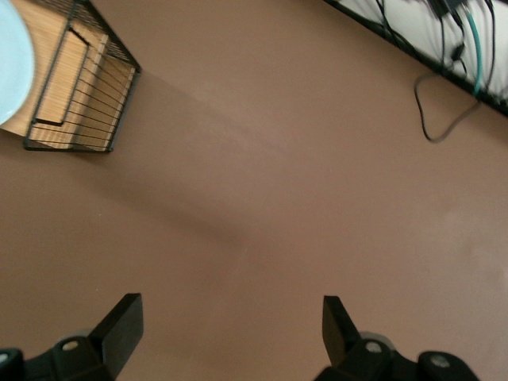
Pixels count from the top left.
(1) How far am I from the plate seen at (x=17, y=48), measured at the fingertips (centimeters)? No need to be exact.
Solution: 40
